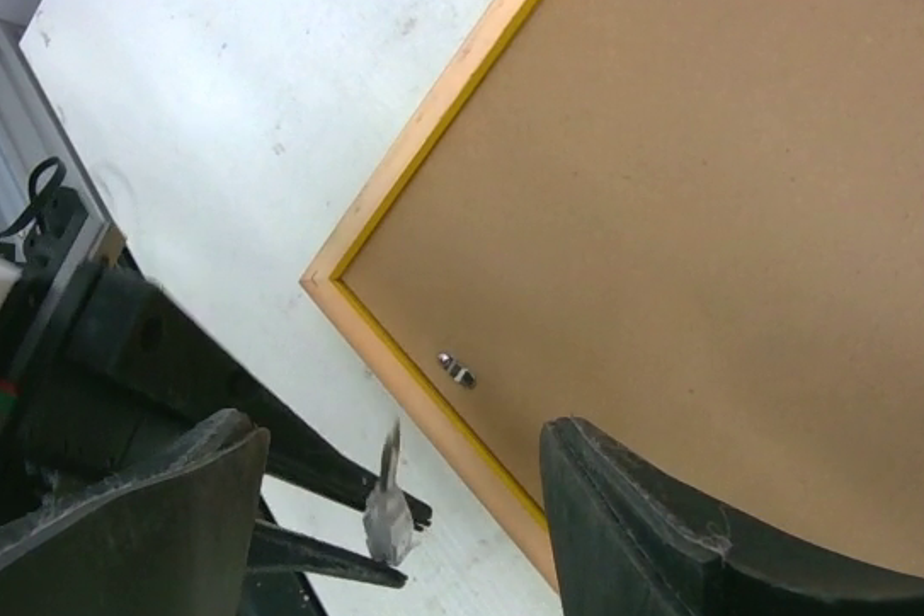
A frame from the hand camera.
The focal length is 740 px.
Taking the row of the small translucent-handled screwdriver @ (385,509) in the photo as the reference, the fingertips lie above it.
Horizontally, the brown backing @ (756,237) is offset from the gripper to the right.
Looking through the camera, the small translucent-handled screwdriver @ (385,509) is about 217 millimetres away.
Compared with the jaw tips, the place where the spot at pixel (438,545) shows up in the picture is lower.
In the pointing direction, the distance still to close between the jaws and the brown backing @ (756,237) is 127 millimetres.
